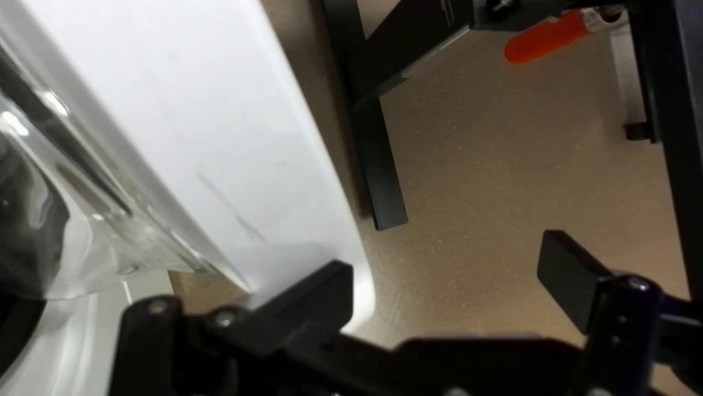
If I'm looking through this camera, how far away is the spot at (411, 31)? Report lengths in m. about 0.507 m
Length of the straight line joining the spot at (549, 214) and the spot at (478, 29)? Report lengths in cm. about 90.2 cm
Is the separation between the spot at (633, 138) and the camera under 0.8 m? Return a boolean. false
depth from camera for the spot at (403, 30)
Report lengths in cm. about 52.5 cm
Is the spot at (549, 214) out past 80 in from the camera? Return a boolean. false
